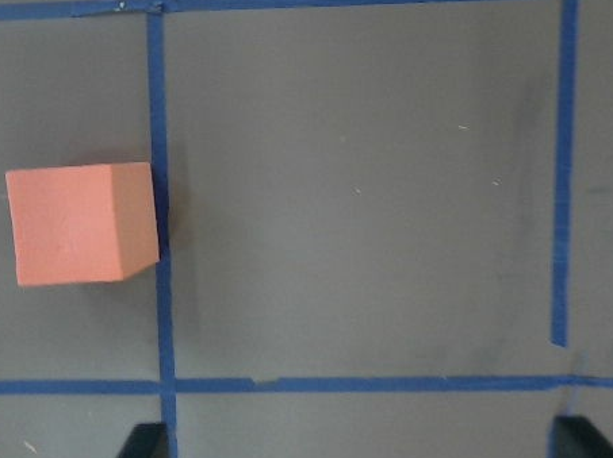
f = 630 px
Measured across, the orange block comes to 79 mm.
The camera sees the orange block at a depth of 331 mm.
